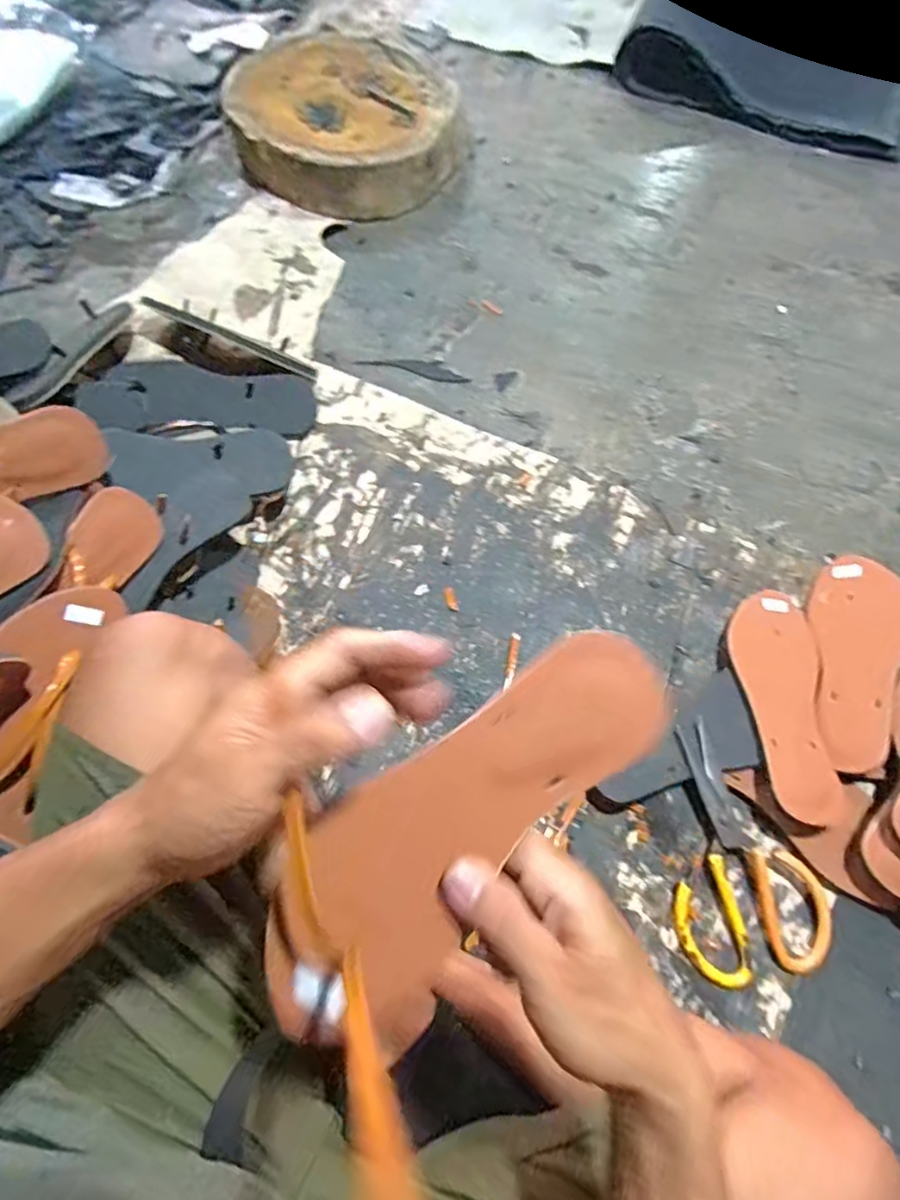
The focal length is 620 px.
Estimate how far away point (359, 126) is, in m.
0.959
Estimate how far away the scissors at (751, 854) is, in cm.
57.5
